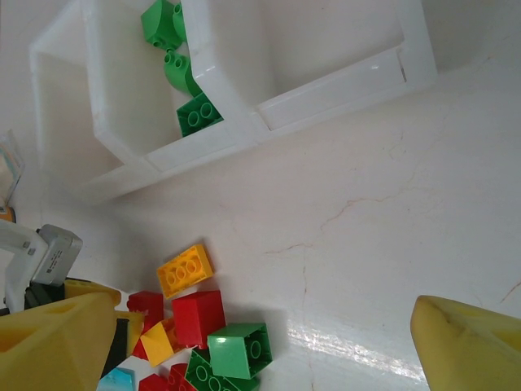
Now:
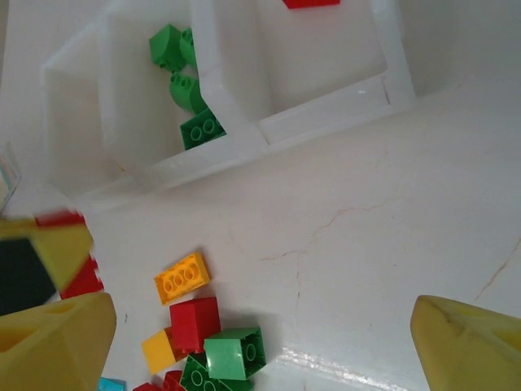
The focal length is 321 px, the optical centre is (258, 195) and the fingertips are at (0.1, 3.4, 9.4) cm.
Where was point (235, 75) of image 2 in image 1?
[230, 53]
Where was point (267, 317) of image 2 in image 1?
[273, 313]
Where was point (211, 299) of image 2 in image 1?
[214, 293]
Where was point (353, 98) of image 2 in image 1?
[364, 76]
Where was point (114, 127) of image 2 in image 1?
[105, 115]
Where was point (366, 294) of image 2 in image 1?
[378, 291]
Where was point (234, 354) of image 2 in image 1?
[238, 353]
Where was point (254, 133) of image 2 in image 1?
[253, 117]
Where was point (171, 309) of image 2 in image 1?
[173, 304]
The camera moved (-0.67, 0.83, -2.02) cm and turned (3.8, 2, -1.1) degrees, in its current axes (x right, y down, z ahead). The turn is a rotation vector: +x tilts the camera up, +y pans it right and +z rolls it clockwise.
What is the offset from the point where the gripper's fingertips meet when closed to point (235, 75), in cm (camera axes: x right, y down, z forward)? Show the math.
Same point in image 1: (230, 53)
Lens distortion: small
Without the rotation = (230, 53) rotated by (-3.8, -2, 1.1) degrees = (222, 77)
Disparity in x = 222 − 235 = -13 px
Pixels from centre = 222 − 258 = -36 px
Depth = (focal length × move right − pixels from centre × move ahead) ÷ disparity = (321 × (-0.67) − (-36) × (-2.02)) ÷ (-13) = (-215.07 − 72.72) ÷ (-13) = -287.79 ÷ (-13) = 22.1 cm
Right of the camera = (x − centre x) × depth ÷ focal length = (235 − 258) × 22.1 ÷ 321 = -1.6 cm
Down from the camera = (y − centre y) × depth ÷ focal length = (75 − 195) × 22.1 ÷ 321 = -8.3 cm
Offset = (right, down, depth) − fingertips = (-1.6, -8.3, 22.1) − (0.1, 3.4, 9.4) = (-1.7, -11.7, 12.7) cm
Between the fingers? no
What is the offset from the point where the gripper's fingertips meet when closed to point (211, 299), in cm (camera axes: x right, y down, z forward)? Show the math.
Same point in image 1: (214, 293)
Lens distortion: small
Without the rotation = (214, 293) rotated by (-3.8, -2, 1.1) degrees = (199, 316)
Disparity in y = 316 − 299 = 17 px
Pixels from centre = 316 − 195 = 121 px
Depth = (focal length × move down − pixels from centre × move ahead) ÷ disparity = (321 × 0.83 − 121 × (-2.02)) ÷ 17 = (266.43 − (-244.42)) ÷ 17 = 510.85 ÷ 17 = 30.1 cm
Right of the camera = (x − centre x) × depth ÷ focal length = (211 − 258) × 30.1 ÷ 321 = -4.4 cm
Down from the camera = (y − centre y) × depth ÷ focal length = (299 − 195) × 30.1 ÷ 321 = 9.8 cm
Offset = (right, down, depth) − fingertips = (-4.4, 9.8, 30.1) − (0.1, 3.4, 9.4) = (-4.5, 6.4, 20.7) cm
Between the fingers? no
